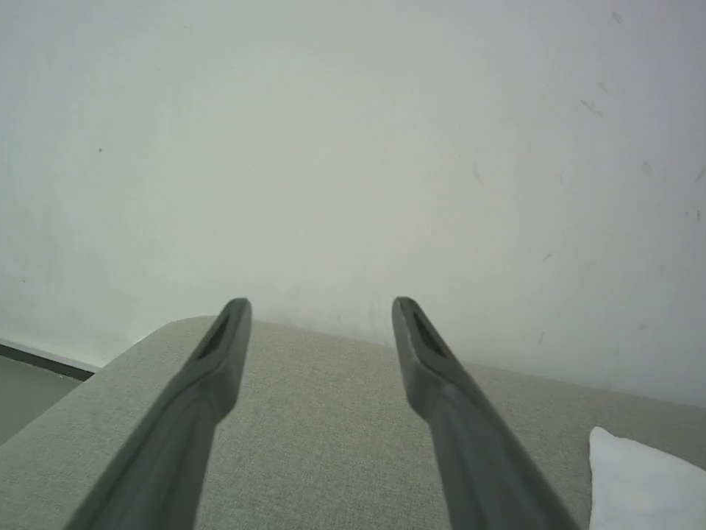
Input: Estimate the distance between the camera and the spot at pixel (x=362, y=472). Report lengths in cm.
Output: 29.4
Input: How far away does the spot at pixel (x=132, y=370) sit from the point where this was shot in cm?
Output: 40.5
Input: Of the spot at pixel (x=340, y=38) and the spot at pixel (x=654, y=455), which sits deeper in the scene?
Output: spot at pixel (x=340, y=38)
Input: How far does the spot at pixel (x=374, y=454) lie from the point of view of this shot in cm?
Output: 31.1
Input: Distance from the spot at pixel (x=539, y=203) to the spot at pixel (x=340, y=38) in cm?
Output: 34.6
